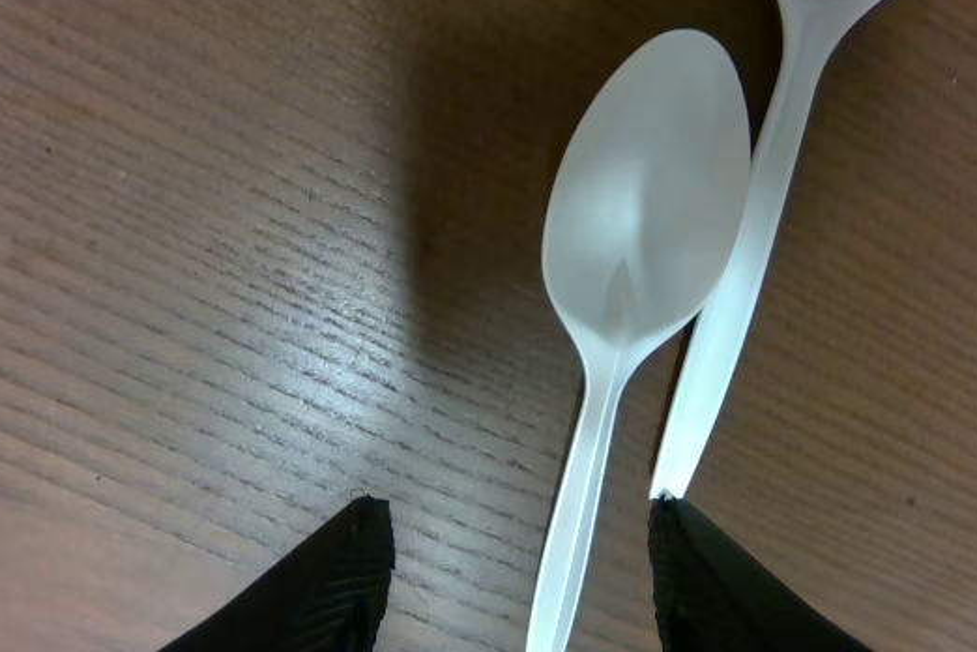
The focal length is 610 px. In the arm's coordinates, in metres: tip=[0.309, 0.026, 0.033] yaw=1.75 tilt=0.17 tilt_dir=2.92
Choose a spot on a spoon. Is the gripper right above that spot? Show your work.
Spoon: at (648, 193)
Where the gripper would land: (496, 403)
Offset right in the picture ≈ 0.029 m
Offset up in the picture ≈ 0.049 m
Picture right, in the arm's axes = (cos(yaw), sin(yaw)) = (cos(1.75), sin(1.75)) = (-0.178, 0.984)
Picture up, in the arm's axes = (-sin(yaw), cos(yaw)) = (-0.984, -0.178)
Move = offset right * picture right + offset up * picture up = 0.029 * (-0.178, 0.984) + 0.049 * (-0.984, -0.178) = (-0.053, 0.020) m
Goal = tip + move = (0.309, 0.026) + (-0.053, 0.020) = (0.256, 0.046) m
Length of the move = sqrt((-0.053)^2 + 0.020^2) = 0.057 m
Lined up (within 0.02 m)? 0.057 >= 0.02, so no
